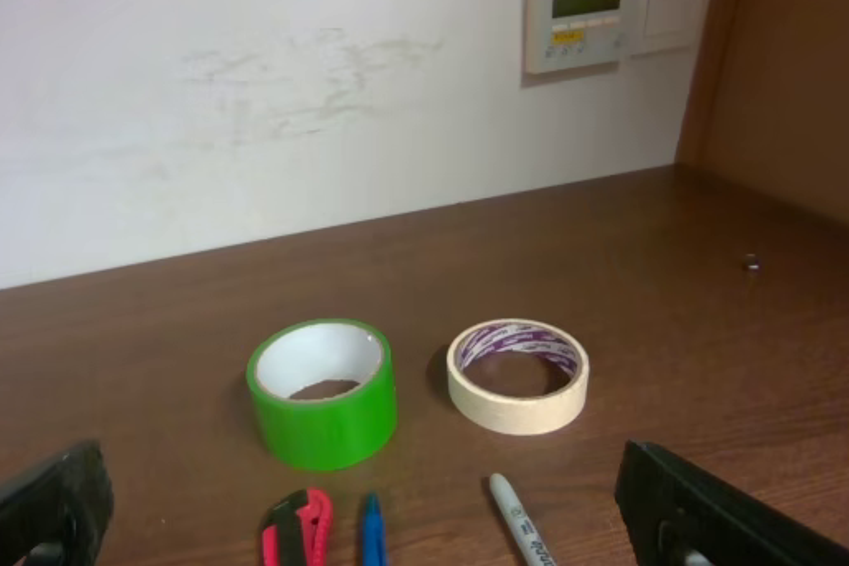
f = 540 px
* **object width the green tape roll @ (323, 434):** 3.2 inches.
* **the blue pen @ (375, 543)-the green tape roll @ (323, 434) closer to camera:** The blue pen.
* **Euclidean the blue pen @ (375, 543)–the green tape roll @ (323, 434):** 2.6 inches.
